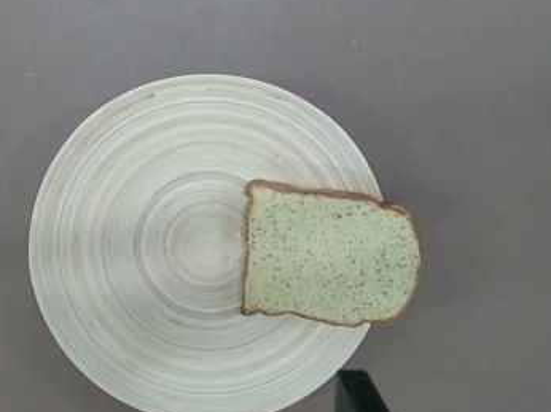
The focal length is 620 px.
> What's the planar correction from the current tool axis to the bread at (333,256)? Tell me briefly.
Move the gripper 4.9 inches right and 2.2 inches down.
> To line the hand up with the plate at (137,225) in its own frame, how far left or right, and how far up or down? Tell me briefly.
The gripper should go 1.6 inches left and 1.5 inches down.
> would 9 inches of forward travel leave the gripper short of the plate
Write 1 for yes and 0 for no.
1
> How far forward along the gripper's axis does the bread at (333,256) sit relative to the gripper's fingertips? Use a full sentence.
Moving straight along its axis, the tool tip reaches the level of the bread at (333,256) after 13.2 inches.
